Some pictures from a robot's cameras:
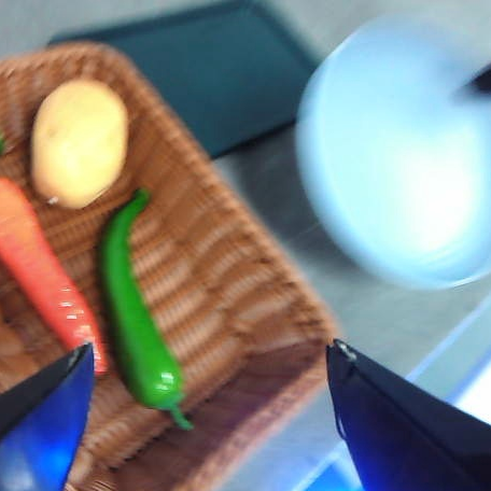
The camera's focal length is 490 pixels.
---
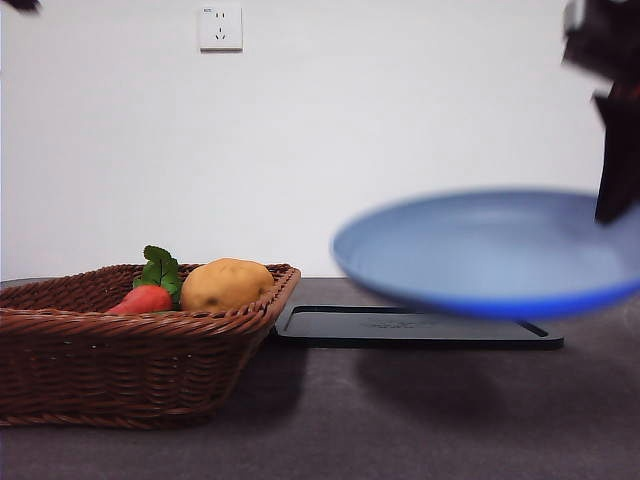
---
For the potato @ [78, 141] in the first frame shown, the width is 6.3 cm.
